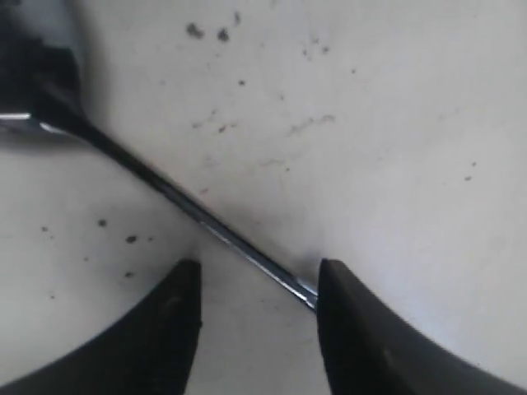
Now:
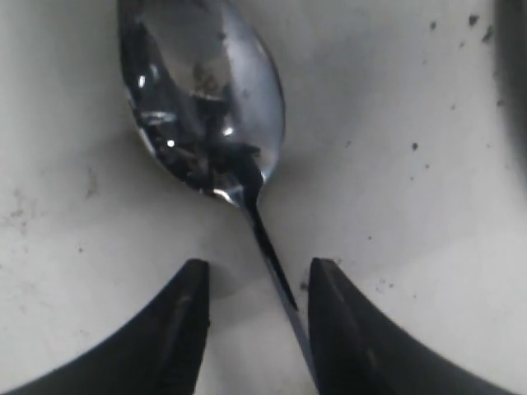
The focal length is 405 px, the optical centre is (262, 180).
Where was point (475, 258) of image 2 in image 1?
[444, 28]
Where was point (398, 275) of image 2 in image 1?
[340, 38]
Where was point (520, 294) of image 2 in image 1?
[478, 90]
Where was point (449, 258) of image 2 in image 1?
[412, 22]
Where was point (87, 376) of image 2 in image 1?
on the gripper
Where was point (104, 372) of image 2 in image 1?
on the gripper
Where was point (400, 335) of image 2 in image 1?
on the gripper
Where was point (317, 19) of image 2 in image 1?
out of view
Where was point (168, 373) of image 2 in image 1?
on the gripper
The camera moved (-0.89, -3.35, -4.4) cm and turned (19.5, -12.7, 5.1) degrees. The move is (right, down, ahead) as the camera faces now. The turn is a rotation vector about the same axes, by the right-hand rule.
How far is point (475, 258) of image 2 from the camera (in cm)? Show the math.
Same point in image 1: (444, 28)
Lens distortion: small
With the camera's turn undone = (444, 28) rotated by (-19.5, 12.7, -5.1) degrees = (537, 143)
Parallax in y = 143 - 258 = -115 px
Pixels from centre = 143 - 180 = -37 px
Depth = (focal length * move down - pixels from centre * move ahead) / parallax = (405 * (-3.35) - (-37) * (-4.4)) / (-115) = (-1356.75 - 162.8) / (-115) = -1519.55 / (-115) = 13.2 cm
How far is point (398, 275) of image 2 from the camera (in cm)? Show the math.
Same point in image 1: (340, 38)
Lens distortion: small
With the camera's turn undone = (340, 38) rotated by (-19.5, 12.7, -5.1) degrees = (424, 167)
Parallax in y = 167 - 275 = -108 px
Pixels from centre = 167 - 180 = -13 px
Depth = (focal length * move down - pixels from centre * move ahead) / parallax = (405 * (-3.35) - (-13) * (-4.4)) / (-108) = (-1356.75 - 57.2) / (-108) = -1413.95 / (-108) = 13.1 cm
